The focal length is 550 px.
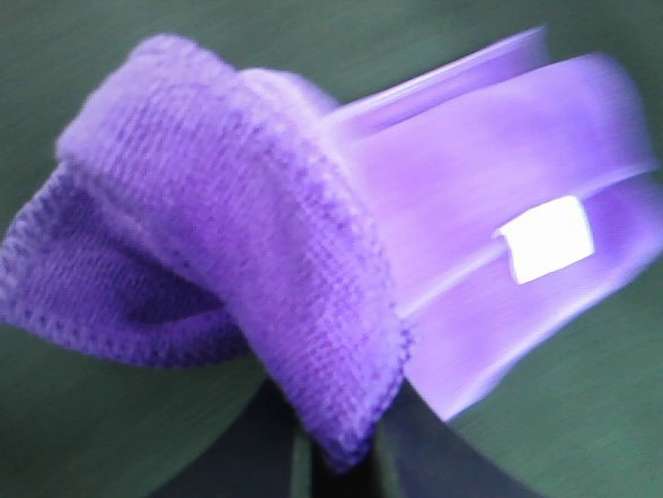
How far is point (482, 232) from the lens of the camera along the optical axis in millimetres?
252

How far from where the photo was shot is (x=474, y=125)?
26.8 cm

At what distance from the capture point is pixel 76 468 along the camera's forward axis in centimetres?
18.1

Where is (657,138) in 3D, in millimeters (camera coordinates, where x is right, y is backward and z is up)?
(179, -306, 61)

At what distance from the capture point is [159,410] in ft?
0.632

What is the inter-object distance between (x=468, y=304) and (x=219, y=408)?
11.0 cm

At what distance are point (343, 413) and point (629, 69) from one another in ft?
1.014

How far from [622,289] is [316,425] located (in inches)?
8.90

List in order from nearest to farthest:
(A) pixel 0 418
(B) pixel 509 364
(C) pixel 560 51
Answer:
(A) pixel 0 418
(B) pixel 509 364
(C) pixel 560 51

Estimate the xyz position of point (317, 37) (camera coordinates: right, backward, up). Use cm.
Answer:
(-0.7, -25.9, 9.9)

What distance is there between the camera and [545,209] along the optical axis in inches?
10.49

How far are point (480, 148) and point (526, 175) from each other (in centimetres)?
2.6

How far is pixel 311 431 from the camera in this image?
0.088 m

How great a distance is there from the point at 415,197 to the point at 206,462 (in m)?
0.189

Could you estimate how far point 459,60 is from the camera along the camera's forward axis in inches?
11.03

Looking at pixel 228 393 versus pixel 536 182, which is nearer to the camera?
pixel 228 393

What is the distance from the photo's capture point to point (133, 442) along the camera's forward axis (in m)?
0.188

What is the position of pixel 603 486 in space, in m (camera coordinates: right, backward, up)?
(0.111, -0.234, -0.096)

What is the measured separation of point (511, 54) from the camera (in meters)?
0.292

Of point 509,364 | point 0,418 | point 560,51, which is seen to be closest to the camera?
point 0,418

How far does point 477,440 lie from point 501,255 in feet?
0.261

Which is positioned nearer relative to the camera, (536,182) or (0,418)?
(0,418)
